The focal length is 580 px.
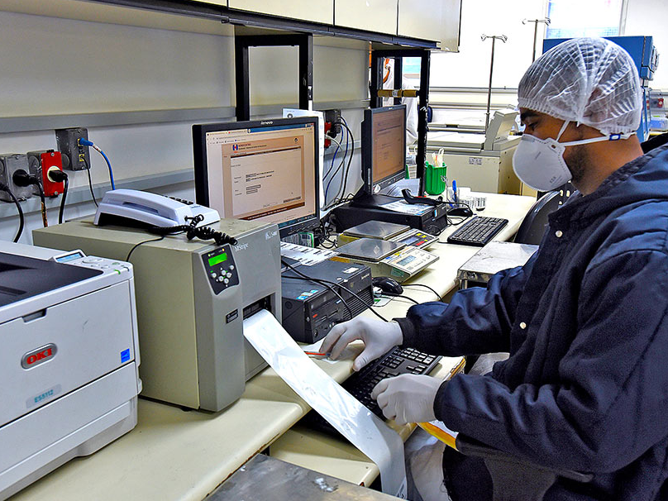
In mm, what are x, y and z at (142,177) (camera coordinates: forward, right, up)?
(1720, -564, 216)

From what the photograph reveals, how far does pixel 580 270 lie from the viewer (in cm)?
100

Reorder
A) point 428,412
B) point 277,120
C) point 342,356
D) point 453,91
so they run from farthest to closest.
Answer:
point 453,91 → point 277,120 → point 342,356 → point 428,412

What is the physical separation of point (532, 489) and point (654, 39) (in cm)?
576

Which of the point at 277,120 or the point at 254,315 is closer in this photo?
the point at 254,315

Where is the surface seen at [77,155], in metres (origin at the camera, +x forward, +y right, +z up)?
(1.50, -0.66, 0.24)

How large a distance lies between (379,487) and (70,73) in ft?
4.07

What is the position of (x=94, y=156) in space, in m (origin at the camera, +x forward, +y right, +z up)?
(1.58, -0.65, 0.25)

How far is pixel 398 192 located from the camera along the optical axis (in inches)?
109

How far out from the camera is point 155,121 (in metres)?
1.72

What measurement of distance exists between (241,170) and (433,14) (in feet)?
4.85

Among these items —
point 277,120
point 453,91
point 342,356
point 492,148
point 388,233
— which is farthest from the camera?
point 453,91

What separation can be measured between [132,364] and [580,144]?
0.95m

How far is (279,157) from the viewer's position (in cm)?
165

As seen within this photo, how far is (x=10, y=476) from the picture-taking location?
840 mm

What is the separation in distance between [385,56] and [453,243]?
3.87 feet

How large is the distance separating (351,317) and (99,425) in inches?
27.9

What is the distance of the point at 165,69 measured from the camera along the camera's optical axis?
176cm

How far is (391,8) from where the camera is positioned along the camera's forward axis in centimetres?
214

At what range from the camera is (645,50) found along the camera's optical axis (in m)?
4.21

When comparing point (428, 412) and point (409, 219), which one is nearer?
point (428, 412)

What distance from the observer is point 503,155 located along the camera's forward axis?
3437 millimetres

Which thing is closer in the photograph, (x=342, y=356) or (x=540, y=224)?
(x=342, y=356)
